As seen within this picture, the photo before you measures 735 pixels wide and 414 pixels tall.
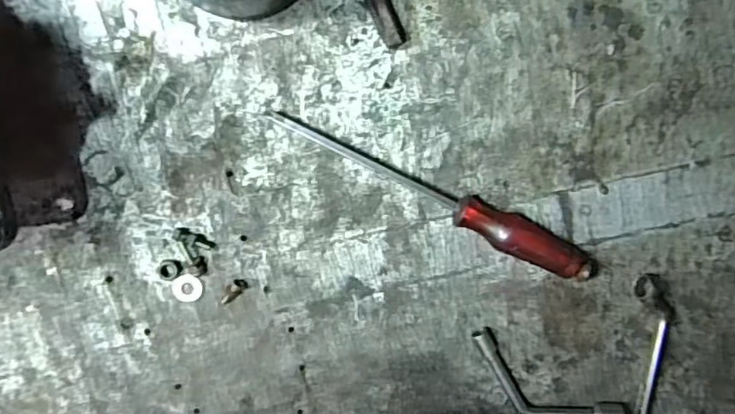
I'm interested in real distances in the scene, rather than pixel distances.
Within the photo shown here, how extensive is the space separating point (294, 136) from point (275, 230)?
0.213 ft

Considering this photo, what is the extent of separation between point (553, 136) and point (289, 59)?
183 mm

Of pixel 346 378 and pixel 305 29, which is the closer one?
pixel 305 29

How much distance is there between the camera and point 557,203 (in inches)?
15.14

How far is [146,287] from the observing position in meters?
0.40

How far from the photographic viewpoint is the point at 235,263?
397 millimetres

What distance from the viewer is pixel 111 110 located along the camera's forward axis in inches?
15.08

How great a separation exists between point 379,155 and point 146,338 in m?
0.20

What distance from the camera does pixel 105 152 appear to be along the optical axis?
38.7 centimetres

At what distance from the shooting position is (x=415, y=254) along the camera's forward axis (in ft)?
1.29

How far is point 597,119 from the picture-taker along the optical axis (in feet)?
1.23

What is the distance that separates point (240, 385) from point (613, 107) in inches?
12.66

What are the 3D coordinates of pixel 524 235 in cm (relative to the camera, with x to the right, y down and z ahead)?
(10.4, 1.9, 36.8)

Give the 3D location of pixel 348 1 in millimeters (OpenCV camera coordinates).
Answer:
(-11, -132, 367)

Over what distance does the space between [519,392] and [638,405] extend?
3.55 inches

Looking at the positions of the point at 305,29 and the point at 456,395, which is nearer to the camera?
the point at 305,29

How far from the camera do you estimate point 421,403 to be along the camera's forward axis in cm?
41.1

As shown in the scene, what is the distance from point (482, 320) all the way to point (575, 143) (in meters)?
0.14

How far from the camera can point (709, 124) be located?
0.37 metres

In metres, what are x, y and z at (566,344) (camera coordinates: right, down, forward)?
(0.144, 0.100, 0.402)
